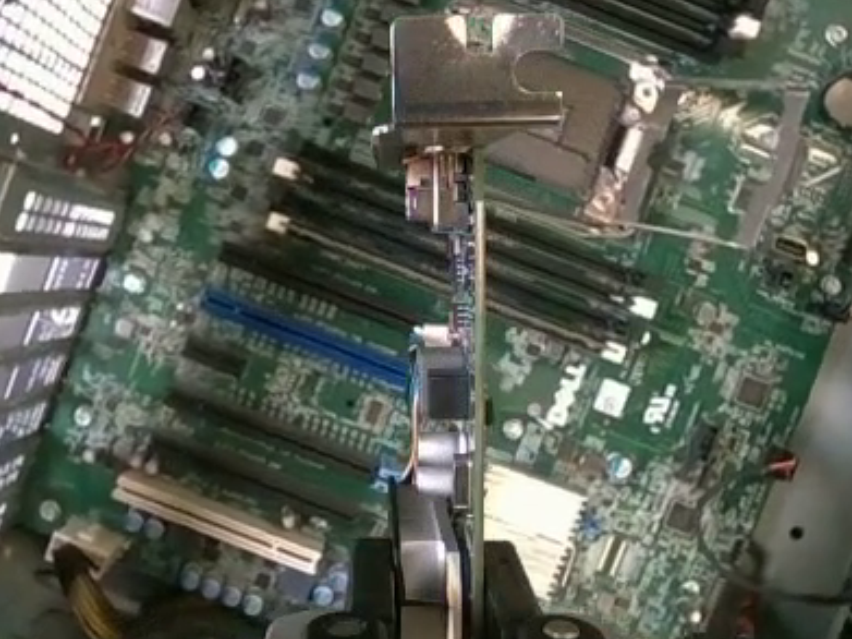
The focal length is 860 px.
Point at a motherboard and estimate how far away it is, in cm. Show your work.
Pixel: (615, 304)
Endpoints: (133, 152), (809, 390)
Size in the image = √((809 − 133)² + (390 − 152)²) = 717 px
Physical size ≈ 28.8 cm
Depth = focal length × physical size ÷ size in the image = 860 × 28.8 ÷ 717 = 34.5 cm
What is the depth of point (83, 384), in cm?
35.0
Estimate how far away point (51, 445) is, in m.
0.351
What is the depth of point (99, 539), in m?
0.336
